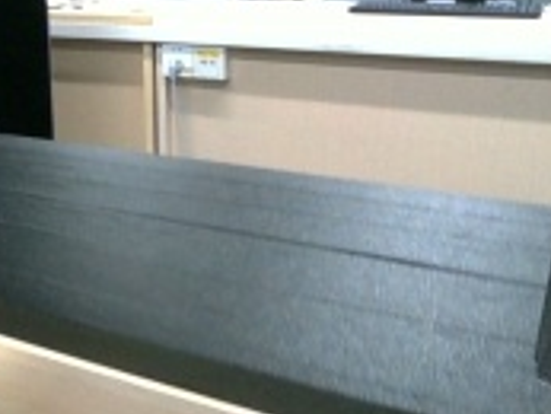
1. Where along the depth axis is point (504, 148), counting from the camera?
1422 millimeters
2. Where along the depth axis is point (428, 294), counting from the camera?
237 millimeters
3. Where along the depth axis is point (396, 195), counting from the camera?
325 millimeters
